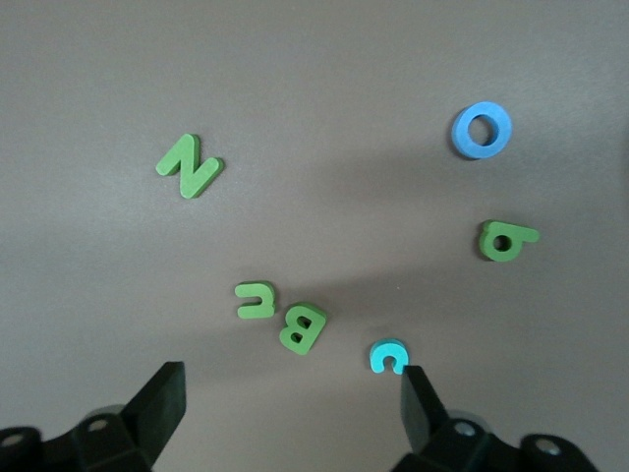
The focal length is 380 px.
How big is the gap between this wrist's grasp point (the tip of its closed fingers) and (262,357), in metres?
0.101

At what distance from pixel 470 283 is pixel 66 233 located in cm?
26.7

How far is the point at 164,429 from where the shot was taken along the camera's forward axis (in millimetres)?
131

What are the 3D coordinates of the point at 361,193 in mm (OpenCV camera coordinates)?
(27, -30, 241)

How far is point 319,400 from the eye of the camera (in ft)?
0.865

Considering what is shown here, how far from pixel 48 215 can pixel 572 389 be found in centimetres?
37.0

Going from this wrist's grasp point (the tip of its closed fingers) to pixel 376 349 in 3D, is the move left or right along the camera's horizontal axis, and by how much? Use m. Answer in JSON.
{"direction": "right", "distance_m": 0.049}

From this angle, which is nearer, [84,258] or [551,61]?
[551,61]

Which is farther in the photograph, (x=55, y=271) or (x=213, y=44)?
(x=55, y=271)

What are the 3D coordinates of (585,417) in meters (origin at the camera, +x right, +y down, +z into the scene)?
(0.185, 0.122, 0.261)

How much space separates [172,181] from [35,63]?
4.25 inches

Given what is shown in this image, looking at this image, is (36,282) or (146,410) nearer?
(146,410)

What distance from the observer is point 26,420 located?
0.271 meters

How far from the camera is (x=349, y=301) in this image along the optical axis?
252 mm

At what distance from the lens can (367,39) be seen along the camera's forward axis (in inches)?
8.91

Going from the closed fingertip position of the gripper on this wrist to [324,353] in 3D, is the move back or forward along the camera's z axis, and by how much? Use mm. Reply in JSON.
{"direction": "forward", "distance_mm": 94}

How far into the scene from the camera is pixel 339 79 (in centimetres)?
23.0

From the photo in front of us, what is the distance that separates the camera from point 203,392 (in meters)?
0.265

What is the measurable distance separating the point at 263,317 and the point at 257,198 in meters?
0.077

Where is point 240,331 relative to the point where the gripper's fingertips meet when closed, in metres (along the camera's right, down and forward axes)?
(-0.042, 0.000, 0.093)

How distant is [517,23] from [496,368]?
0.714 ft

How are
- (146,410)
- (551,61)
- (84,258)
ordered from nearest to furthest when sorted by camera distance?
1. (146,410)
2. (551,61)
3. (84,258)

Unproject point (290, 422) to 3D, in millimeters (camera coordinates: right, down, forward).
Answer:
(-19, 128, 267)

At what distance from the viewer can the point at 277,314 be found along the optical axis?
255 millimetres

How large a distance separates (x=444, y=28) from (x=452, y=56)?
0.055 ft

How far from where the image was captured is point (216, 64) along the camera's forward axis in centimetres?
23.0

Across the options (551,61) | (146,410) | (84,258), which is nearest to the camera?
(146,410)
